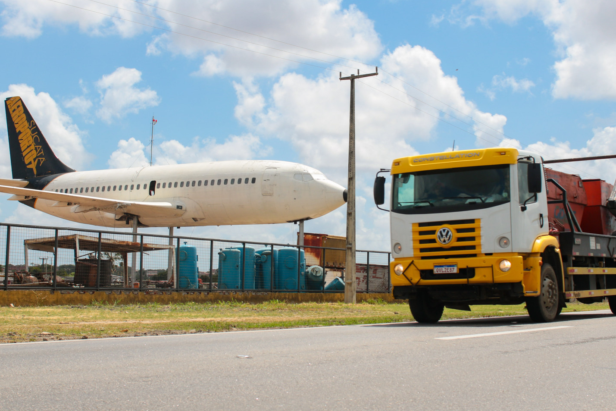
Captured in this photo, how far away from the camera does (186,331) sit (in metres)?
10.8

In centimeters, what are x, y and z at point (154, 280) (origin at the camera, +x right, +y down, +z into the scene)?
(-428, 210, 1972)

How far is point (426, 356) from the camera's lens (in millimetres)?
7438

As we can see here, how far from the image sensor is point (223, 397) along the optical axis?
196 inches

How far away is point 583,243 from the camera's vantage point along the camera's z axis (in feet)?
46.0

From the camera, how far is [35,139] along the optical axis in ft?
136

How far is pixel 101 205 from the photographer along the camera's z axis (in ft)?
106

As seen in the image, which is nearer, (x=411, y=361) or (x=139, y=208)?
(x=411, y=361)

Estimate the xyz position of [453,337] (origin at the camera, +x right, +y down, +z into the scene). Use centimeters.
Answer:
(194, 176, 942)

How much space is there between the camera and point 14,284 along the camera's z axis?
1663cm

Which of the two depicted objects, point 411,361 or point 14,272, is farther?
point 14,272

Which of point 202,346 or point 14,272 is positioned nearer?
point 202,346

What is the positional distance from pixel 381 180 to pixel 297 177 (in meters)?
15.9

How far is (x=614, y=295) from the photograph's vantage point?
618 inches

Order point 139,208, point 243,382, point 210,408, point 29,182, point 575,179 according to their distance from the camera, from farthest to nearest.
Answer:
1. point 29,182
2. point 139,208
3. point 575,179
4. point 243,382
5. point 210,408

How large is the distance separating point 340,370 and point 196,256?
1488 centimetres

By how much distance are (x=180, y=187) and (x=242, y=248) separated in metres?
10.5

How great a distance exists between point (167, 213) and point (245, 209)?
4.11m

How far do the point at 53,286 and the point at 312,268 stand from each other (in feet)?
35.2

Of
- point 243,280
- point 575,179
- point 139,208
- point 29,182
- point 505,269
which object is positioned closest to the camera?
point 505,269

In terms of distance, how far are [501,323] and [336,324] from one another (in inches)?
119

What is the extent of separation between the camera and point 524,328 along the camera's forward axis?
11257 mm

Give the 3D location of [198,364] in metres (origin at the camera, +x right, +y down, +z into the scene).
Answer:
(-1.02, 1.48, 6.56)
